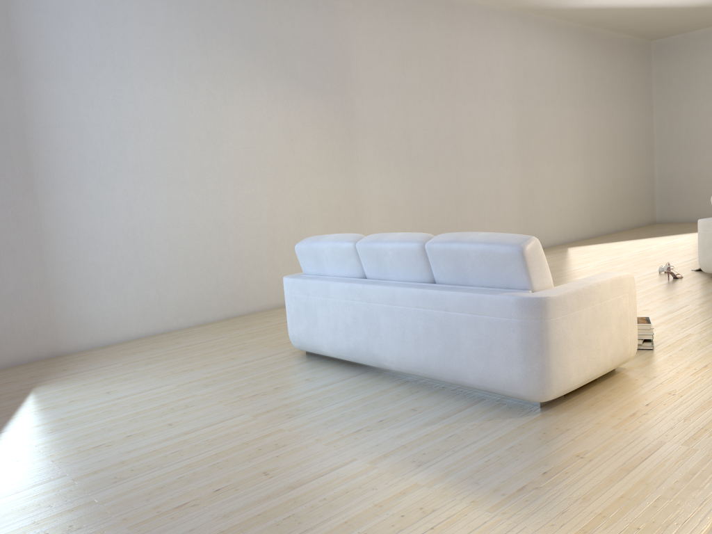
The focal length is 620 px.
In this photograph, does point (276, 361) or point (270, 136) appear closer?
point (276, 361)

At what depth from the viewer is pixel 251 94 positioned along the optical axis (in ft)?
20.2

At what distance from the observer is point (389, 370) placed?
12.5 ft

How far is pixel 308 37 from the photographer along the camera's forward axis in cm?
660

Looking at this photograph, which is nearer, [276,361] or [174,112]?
[276,361]

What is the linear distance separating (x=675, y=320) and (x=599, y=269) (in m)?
2.76

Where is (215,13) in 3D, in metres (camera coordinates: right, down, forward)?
(-1.34, -2.41, 5.86)

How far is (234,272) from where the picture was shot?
240 inches

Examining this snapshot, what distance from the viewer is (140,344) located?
5220 mm

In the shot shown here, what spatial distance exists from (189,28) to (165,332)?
2801 millimetres

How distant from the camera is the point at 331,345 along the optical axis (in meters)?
4.03

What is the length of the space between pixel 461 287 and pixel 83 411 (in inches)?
89.5

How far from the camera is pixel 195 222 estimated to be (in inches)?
228

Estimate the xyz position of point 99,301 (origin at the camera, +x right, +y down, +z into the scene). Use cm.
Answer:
(-218, 29, 524)

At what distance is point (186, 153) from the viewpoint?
572 centimetres

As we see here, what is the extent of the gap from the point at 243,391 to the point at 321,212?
11.2 feet

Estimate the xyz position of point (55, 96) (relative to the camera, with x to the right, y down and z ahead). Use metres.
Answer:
(-2.42, -1.37, 4.95)

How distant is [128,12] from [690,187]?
10.8 m

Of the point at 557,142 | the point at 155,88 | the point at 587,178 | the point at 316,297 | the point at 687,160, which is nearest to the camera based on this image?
the point at 316,297

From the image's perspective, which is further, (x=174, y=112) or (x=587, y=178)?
(x=587, y=178)

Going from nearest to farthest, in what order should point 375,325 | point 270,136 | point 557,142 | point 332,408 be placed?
point 332,408 → point 375,325 → point 270,136 → point 557,142

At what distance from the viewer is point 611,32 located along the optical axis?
11.0 m

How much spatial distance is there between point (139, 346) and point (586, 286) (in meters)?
3.66
